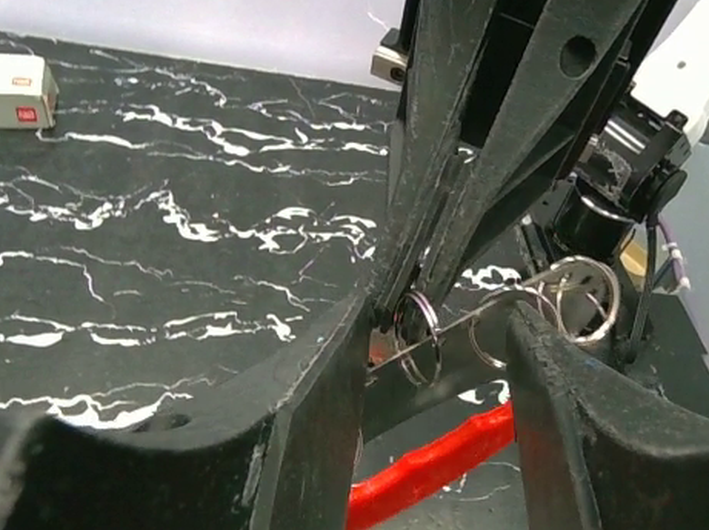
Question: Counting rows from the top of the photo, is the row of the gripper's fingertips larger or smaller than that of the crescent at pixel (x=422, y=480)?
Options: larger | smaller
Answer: smaller

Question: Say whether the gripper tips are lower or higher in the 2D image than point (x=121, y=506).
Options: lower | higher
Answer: higher

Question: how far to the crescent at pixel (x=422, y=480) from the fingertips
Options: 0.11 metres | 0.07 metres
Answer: 0.07 metres

